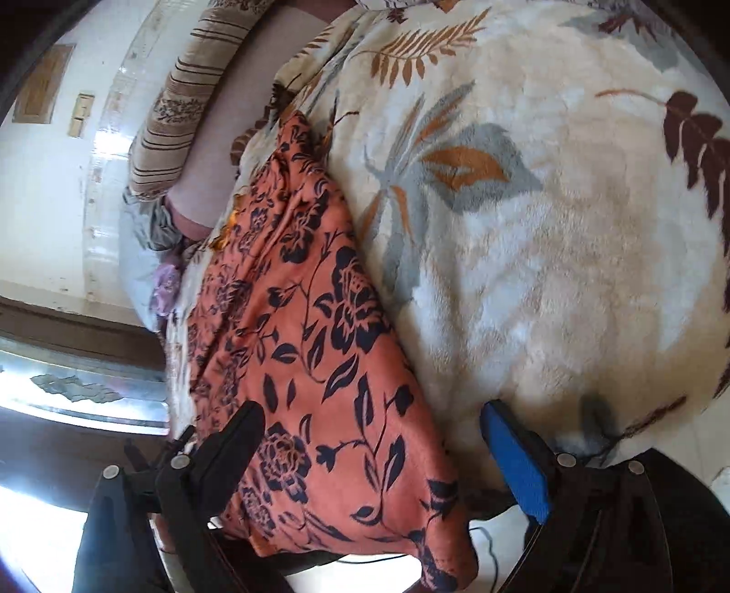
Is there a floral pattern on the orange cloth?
Yes, the orange cloth has a dark floral pattern.
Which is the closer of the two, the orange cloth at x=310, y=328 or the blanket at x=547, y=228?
the blanket
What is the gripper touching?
The gripper's left finger seems to be against the orange floral cloth, though it isn't clear whether it is gripping it.
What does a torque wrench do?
A torque wrench tightens a bolt or nut to a set amount of torque.
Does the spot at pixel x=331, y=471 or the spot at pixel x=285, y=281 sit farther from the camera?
the spot at pixel x=285, y=281
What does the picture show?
A wide-angle, sideways view shows an orange cloth with dark flowers lying on a cream leaf-print blanket, with a striped cushion behind and gripper fingers in front.
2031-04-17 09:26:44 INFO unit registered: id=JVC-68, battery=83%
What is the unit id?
The unit id is JVC-68.
